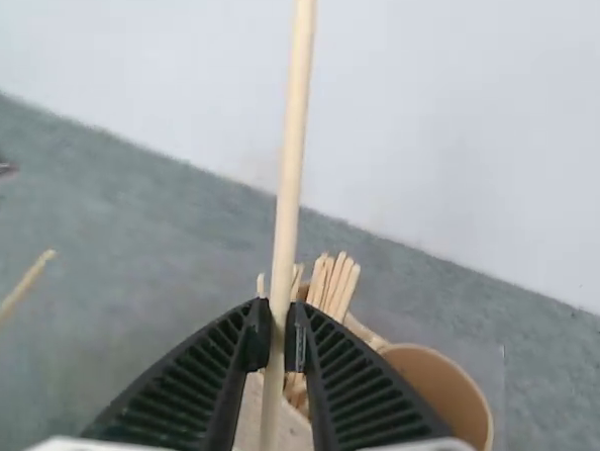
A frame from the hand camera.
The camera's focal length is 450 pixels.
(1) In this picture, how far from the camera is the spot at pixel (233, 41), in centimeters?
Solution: Around 46.4 centimeters.
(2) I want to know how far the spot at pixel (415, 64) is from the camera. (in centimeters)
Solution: Around 42.8 centimeters.
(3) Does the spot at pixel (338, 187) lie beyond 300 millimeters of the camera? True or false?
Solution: True.
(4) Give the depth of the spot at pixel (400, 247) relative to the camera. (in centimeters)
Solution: Around 57.2 centimeters.
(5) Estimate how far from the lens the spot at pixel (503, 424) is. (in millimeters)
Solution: Around 442 millimeters.
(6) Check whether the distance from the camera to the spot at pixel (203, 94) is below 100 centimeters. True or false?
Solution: True.
